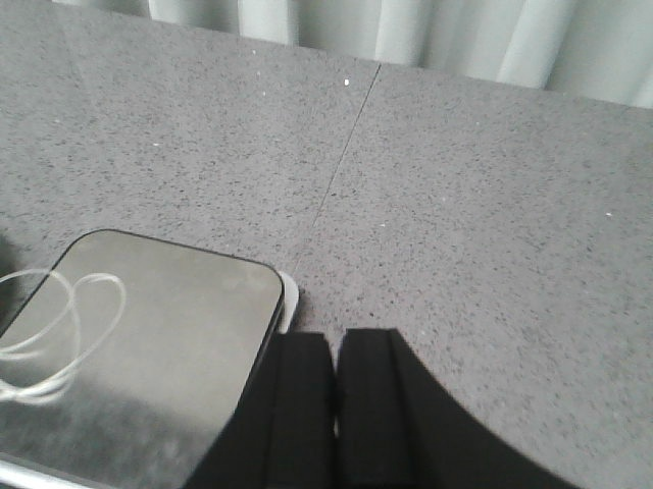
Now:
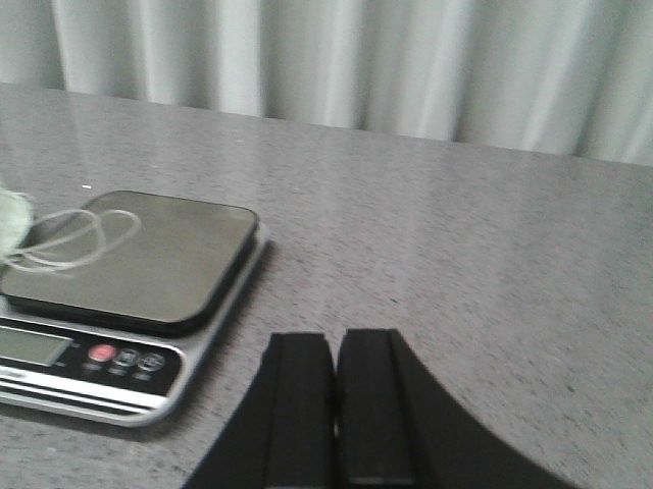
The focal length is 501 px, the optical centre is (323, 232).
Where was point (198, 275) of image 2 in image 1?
[202, 409]
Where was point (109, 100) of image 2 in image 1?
[102, 17]
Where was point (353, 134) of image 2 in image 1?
[412, 78]
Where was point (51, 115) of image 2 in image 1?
[29, 49]
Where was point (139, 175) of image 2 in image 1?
[137, 162]
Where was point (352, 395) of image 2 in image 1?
on the gripper
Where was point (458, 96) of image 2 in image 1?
[563, 28]
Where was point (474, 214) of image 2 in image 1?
[570, 237]
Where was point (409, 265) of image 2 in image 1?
[480, 338]
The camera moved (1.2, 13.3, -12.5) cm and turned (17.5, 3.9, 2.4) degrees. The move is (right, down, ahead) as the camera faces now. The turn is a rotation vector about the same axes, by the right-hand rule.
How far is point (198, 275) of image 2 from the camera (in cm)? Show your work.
Match in image 1: (202, 409)
Lens distortion: small
Corrected for the turn = (202, 409) rotated by (-17.5, -3.9, -2.4) degrees = (152, 623)
Disparity in y = 623 - 275 = 348 px
Pixels from centre = 623 - 232 = 391 px
Depth = (focal length · move down - pixels from centre · move ahead) / disparity = (501 · 13.3 - 391 · (-12.5)) / 348 = (6663.3 - (-4887.5)) / 348 = 11550.8 / 348 = 33.2 cm
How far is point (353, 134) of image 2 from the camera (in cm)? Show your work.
Match in image 1: (412, 78)
Lens distortion: small
Corrected for the turn = (412, 78) rotated by (-17.5, -3.9, -2.4) degrees = (371, 234)
Disparity in y = 234 - 134 = 100 px
Pixels from centre = 234 - 232 = 2 px
Depth = (focal length · move down - pixels from centre · move ahead) / disparity = (501 · 13.3 - 2 · (-12.5)) / 100 = (6663.3 - (-25)) / 100 = 6688.3 / 100 = 66.9 cm
